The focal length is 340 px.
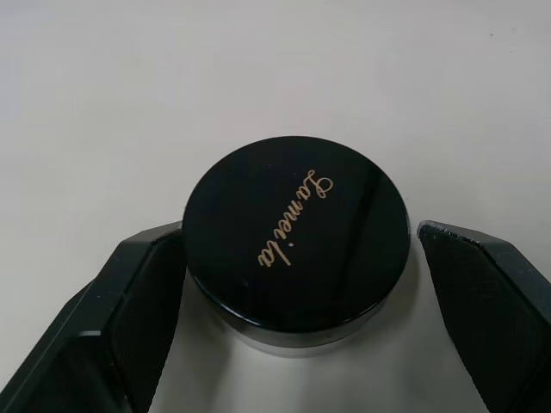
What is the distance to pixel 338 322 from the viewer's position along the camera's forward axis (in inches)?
2.65

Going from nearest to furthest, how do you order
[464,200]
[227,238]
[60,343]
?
[60,343]
[227,238]
[464,200]

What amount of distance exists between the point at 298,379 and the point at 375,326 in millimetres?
26

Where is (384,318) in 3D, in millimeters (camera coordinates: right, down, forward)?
(31, 32, 96)

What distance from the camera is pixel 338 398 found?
86 mm

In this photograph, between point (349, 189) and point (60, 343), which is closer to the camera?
point (60, 343)

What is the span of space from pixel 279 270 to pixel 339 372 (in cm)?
3.9

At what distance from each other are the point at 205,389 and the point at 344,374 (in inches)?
1.45

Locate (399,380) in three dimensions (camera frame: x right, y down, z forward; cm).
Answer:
(3.3, 4.6, 8.7)

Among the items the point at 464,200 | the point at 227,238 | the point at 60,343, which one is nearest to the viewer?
the point at 60,343

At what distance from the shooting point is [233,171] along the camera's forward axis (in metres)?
0.086

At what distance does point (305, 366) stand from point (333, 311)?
0.032 meters

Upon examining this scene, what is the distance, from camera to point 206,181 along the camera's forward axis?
8.5cm

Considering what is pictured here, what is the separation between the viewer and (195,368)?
3.56 inches

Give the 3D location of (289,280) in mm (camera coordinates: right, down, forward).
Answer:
(3, 16, 71)

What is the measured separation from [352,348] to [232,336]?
0.033 metres

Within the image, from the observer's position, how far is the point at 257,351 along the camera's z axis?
9.2 centimetres

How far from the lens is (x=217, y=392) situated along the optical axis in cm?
8.7

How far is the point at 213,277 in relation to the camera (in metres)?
0.072

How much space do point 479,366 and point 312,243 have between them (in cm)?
4.3

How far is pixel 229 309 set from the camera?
0.068 m

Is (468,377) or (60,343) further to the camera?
(468,377)

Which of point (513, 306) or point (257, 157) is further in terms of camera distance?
point (257, 157)
